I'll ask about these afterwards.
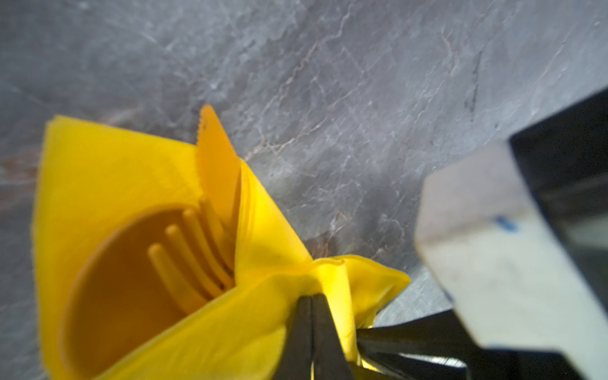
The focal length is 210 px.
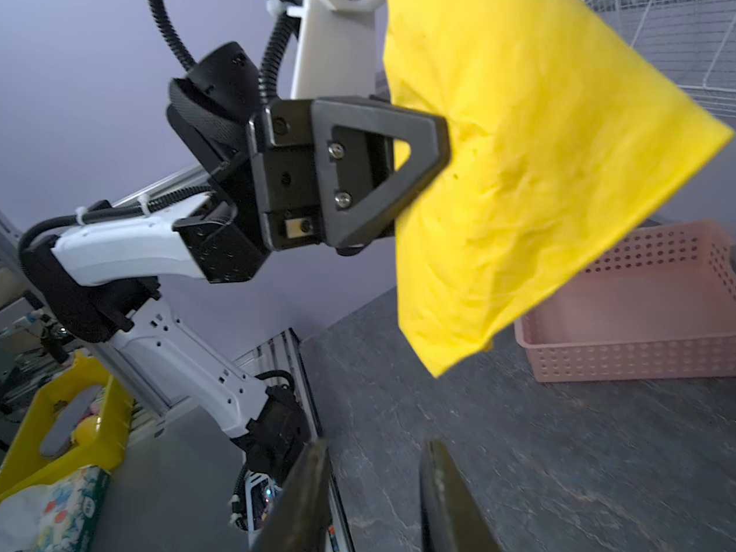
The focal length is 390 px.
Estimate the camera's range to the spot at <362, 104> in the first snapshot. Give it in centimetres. 9.0 cm
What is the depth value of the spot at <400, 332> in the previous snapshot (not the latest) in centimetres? 10.3 cm
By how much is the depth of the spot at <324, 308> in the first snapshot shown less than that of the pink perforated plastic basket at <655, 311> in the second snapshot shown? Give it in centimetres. 50.9 cm
